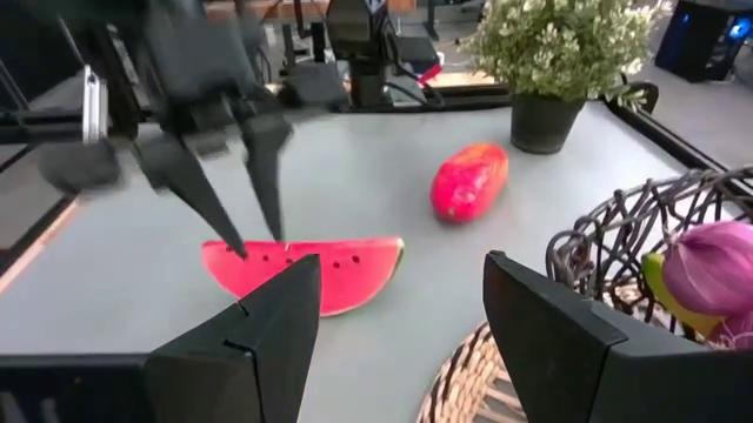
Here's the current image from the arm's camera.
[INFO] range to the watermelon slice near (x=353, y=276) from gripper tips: 174mm
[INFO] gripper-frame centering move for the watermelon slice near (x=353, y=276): left 26mm, down 89mm
